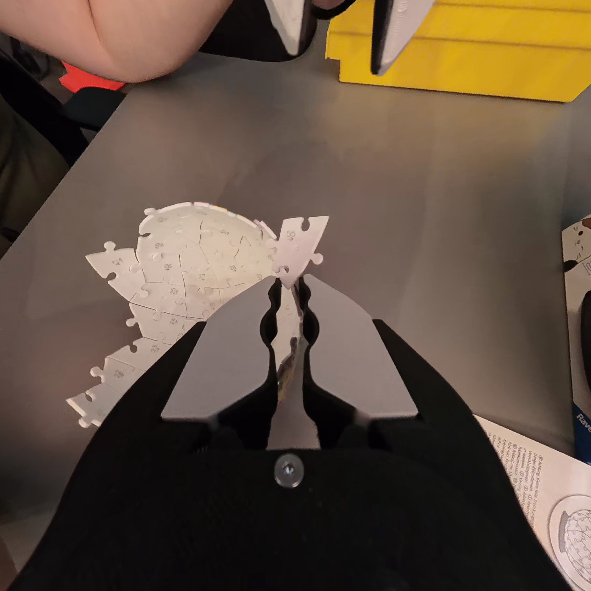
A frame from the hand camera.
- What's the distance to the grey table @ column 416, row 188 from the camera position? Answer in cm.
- 26 cm, roughly.
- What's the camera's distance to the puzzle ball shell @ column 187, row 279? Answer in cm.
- Roughly 17 cm from the viewpoint.
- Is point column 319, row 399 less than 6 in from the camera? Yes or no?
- Yes.
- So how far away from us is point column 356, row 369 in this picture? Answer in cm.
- About 8 cm.
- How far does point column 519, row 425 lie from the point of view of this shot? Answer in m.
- That's 0.19 m.
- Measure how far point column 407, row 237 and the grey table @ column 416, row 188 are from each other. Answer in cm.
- approx 6 cm
